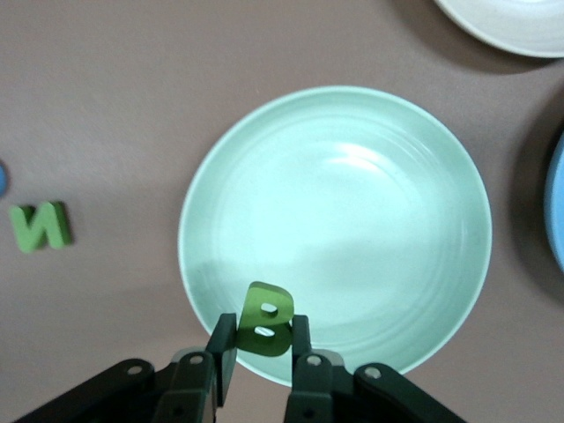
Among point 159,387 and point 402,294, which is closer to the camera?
point 159,387

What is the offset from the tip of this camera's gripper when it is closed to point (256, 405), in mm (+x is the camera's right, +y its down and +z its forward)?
(-11, 84, 97)

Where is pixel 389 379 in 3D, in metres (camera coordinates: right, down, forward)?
(0.033, 0.051, 0.106)

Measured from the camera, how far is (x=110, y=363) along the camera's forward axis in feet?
0.823

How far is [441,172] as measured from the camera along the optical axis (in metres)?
0.218

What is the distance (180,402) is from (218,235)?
0.137 m

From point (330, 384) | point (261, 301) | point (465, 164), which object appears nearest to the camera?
point (330, 384)

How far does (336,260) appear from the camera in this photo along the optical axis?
0.237 metres

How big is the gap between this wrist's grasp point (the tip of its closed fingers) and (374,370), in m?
0.068

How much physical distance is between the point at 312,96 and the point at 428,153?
0.271 feet

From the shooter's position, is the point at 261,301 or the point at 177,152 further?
the point at 177,152

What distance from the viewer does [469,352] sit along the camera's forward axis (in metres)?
0.258

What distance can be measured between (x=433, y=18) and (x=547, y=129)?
0.357ft

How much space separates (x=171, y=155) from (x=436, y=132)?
169 millimetres

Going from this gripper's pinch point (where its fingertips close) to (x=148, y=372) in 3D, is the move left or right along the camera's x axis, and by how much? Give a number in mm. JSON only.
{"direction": "left", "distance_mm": 34}

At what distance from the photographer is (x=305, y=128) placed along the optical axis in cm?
21.3

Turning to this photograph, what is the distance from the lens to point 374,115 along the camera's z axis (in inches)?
8.18

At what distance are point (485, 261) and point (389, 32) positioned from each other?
0.160 metres

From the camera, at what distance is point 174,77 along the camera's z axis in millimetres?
219

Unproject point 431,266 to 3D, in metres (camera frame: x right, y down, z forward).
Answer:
(0.101, 0.035, 0.235)

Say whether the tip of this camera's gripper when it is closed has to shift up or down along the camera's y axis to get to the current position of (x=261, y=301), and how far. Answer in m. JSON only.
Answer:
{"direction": "up", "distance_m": 0.025}

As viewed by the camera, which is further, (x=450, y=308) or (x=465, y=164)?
(x=450, y=308)

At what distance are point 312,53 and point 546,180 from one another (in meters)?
0.174

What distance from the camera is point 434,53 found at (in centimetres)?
22.1

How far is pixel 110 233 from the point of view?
9.24 inches

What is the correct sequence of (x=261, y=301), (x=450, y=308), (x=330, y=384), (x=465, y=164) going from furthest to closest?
1. (x=450, y=308)
2. (x=465, y=164)
3. (x=261, y=301)
4. (x=330, y=384)

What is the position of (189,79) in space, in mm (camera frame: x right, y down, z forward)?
(-61, -87, 219)
